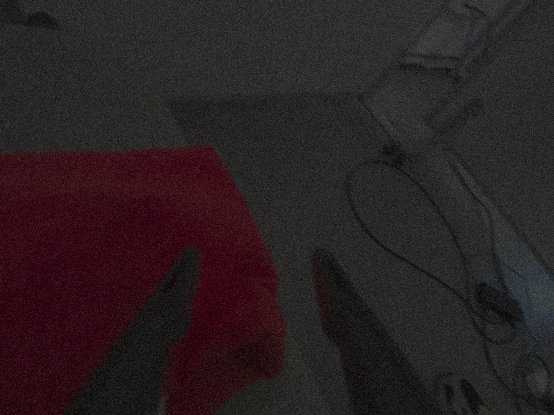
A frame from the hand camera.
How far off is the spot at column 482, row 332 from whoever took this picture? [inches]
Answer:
25.5 inches
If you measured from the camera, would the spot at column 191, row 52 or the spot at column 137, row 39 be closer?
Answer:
the spot at column 137, row 39
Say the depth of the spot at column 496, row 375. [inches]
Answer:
23.9 inches
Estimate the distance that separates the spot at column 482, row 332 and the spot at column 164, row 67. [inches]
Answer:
34.3 inches
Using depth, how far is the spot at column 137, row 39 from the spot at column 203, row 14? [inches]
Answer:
4.9 inches
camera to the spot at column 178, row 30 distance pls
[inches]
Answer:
19.7 inches
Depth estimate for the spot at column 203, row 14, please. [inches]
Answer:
19.6 inches
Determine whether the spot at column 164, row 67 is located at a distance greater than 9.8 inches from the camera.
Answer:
yes
